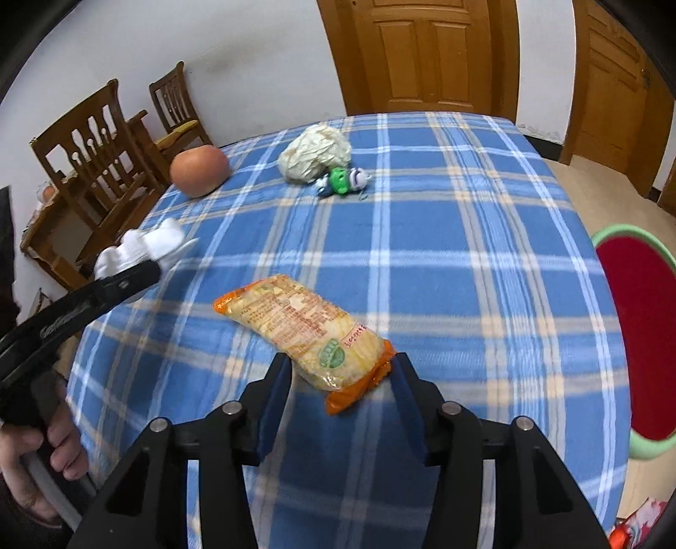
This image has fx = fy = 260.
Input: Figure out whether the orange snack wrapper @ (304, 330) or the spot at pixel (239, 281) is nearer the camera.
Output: the orange snack wrapper @ (304, 330)
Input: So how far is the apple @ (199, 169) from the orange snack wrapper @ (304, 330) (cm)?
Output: about 25.0 centimeters
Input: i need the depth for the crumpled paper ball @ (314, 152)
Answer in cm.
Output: about 20.4 centimeters
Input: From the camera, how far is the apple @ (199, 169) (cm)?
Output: about 24.7 centimeters
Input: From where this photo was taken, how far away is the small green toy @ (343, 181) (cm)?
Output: about 20.1 centimeters
